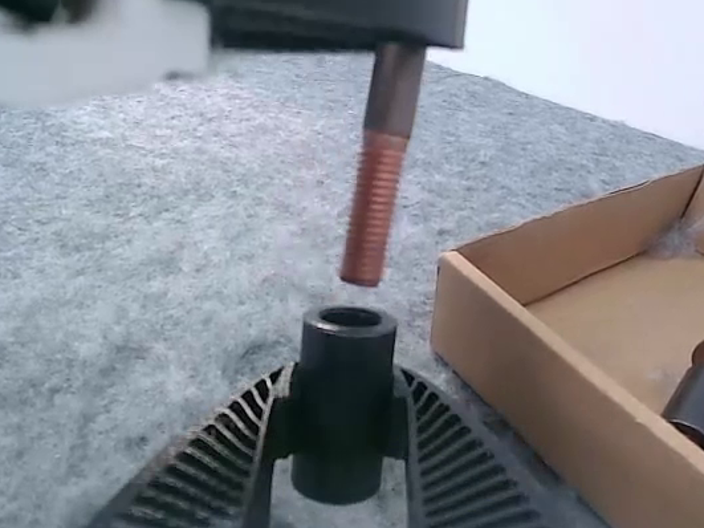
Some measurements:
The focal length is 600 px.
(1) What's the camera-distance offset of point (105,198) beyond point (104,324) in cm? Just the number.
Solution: 7.0
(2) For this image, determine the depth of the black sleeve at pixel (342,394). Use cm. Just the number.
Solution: 11.6
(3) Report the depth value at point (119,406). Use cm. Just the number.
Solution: 18.6
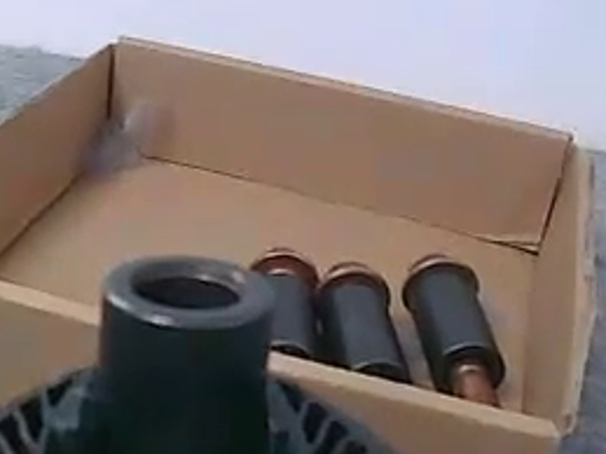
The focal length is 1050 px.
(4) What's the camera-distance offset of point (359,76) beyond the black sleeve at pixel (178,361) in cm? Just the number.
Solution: 32.2
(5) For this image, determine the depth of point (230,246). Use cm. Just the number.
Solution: 31.5
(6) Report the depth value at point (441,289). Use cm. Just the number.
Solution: 29.5
